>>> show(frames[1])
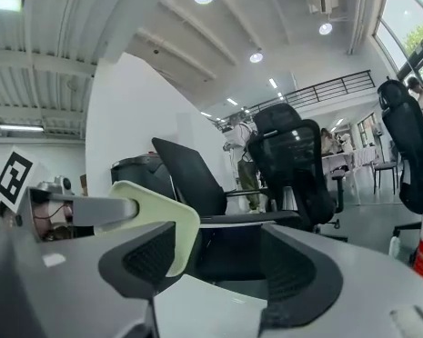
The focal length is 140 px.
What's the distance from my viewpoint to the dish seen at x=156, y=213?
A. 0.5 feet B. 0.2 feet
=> A.
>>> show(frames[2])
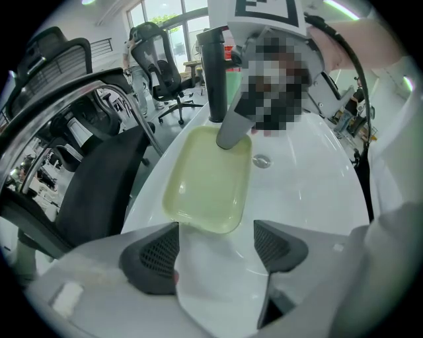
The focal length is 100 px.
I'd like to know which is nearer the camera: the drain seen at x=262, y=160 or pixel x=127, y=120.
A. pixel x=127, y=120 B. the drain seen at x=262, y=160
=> B.
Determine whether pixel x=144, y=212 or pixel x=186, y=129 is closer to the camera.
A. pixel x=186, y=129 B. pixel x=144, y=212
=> B.
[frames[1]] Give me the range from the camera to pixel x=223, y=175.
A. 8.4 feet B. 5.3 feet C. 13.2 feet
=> C.
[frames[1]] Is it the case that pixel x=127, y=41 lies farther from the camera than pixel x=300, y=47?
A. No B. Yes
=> A.
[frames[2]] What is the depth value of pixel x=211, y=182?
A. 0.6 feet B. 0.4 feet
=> B.
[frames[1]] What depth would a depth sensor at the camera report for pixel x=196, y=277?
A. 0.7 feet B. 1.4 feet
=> B.
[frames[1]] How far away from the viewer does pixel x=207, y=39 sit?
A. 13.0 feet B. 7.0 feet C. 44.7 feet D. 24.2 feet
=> A.
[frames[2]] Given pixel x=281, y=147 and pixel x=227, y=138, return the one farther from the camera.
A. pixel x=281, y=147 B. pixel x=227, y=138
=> A.
